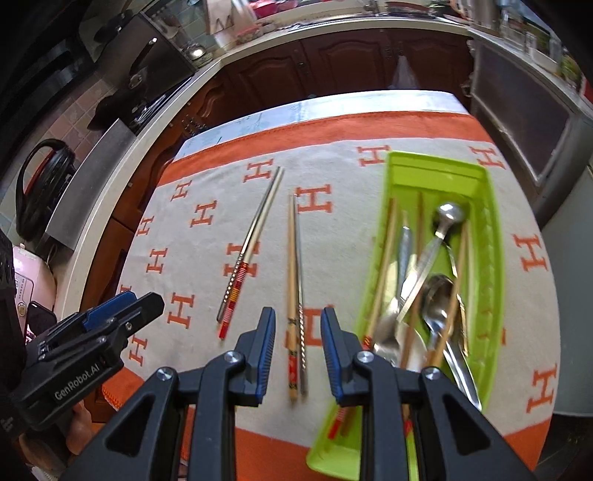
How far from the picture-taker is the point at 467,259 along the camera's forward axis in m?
0.176

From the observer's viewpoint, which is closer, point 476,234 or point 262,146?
point 476,234

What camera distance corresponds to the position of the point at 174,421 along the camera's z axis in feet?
0.171

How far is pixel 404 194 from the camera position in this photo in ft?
0.755

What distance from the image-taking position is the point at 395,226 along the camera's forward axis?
0.696ft

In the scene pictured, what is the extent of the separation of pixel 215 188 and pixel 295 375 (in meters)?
0.302

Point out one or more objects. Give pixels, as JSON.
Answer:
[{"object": "green tray", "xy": [493, 259]}]

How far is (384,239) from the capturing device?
19.4 cm

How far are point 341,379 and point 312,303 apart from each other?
0.143 meters

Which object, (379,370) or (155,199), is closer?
(379,370)

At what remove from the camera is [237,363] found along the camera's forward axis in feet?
0.247

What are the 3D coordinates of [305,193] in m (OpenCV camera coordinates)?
(0.011, -0.078, 0.278)

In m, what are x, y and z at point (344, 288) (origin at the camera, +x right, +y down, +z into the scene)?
(0.046, 0.032, 0.213)

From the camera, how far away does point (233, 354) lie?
0.261 ft

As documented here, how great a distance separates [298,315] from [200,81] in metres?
0.849

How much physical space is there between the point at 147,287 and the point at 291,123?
1.238 ft

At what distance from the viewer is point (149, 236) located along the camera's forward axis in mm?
361
